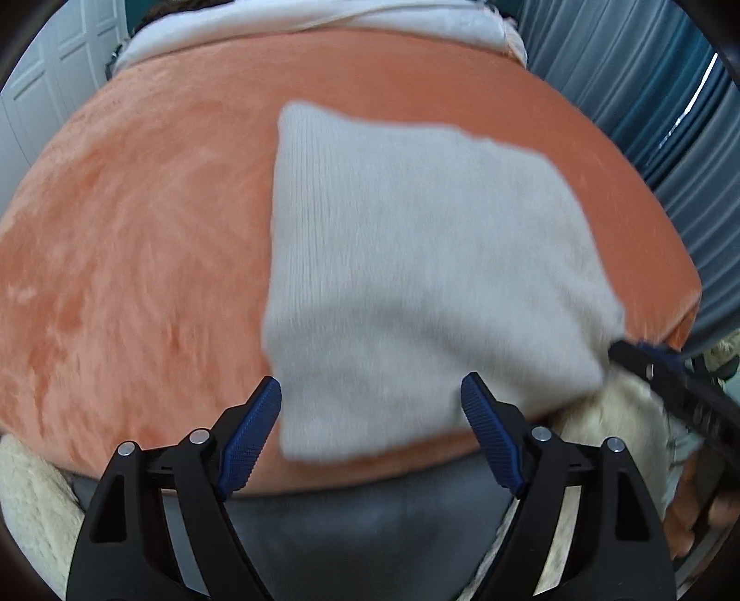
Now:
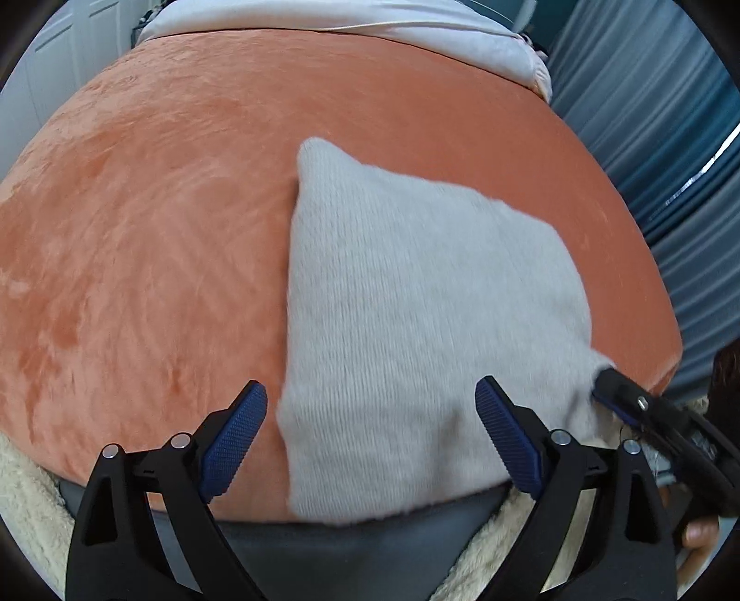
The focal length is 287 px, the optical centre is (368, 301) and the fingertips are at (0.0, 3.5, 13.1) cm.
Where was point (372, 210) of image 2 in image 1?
[351, 152]
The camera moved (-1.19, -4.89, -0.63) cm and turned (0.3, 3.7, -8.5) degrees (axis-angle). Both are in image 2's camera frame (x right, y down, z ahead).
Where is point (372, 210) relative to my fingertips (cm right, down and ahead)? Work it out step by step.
Same point in image 1: (351, 152)
Lens distortion: too large to triangulate
Estimated depth ≈ 18.2 cm
Right of the camera ≈ 0.3 cm
Down from the camera ≈ -6.0 cm
Offset = (right, down, depth) - fingertips = (0.3, -6.0, 18.2) - (0.0, 3.5, 13.1) = (0.3, -9.5, 5.1) cm
Between the fingers? no
